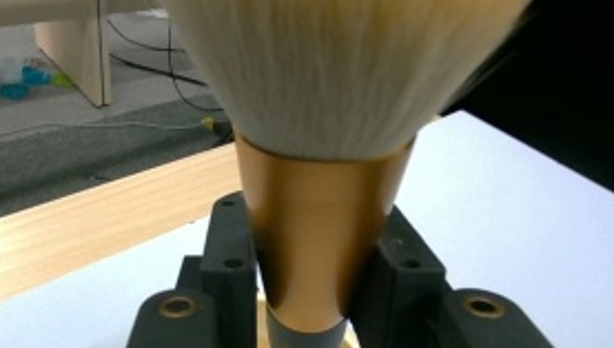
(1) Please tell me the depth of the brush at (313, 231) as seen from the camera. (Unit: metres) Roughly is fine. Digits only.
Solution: 0.08
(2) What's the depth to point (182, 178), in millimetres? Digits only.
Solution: 447
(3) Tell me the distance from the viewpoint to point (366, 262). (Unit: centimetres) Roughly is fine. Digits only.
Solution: 9
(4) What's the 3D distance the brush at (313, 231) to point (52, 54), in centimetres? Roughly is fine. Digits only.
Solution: 221
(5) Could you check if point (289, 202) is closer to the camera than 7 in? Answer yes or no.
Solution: yes
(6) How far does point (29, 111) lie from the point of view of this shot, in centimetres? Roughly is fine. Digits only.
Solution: 169
